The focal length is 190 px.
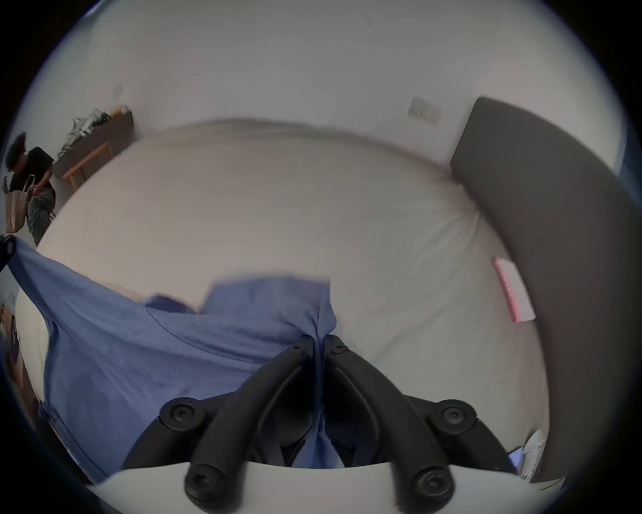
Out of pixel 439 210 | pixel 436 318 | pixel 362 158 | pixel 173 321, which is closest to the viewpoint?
pixel 173 321

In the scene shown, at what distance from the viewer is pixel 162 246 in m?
0.288

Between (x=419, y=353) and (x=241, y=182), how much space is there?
0.531 m

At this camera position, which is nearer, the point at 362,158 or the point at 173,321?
the point at 173,321

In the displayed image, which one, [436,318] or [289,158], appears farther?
[289,158]

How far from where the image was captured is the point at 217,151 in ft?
1.807

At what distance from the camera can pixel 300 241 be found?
0.344 meters

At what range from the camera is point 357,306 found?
0.926 feet

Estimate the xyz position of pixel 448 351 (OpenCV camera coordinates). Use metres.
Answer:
(0.215, 0.160, 0.248)

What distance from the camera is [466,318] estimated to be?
29.1cm

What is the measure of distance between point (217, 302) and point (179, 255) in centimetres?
13.5

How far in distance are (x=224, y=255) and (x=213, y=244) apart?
3.8cm

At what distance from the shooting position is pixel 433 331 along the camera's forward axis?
270 millimetres

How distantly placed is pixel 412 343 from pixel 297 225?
0.295 meters

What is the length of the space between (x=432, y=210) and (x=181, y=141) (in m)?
1.085

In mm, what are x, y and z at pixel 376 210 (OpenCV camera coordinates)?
(136, -114, 441)

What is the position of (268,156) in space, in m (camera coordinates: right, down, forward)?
(-0.173, -0.330, 0.548)

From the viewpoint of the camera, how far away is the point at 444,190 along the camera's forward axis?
0.629m

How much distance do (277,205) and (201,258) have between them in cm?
19.3

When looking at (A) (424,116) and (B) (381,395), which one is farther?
(A) (424,116)

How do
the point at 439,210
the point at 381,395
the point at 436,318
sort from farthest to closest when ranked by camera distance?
1. the point at 439,210
2. the point at 436,318
3. the point at 381,395

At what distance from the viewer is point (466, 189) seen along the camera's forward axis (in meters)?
0.713

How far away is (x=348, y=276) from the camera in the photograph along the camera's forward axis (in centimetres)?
31.3
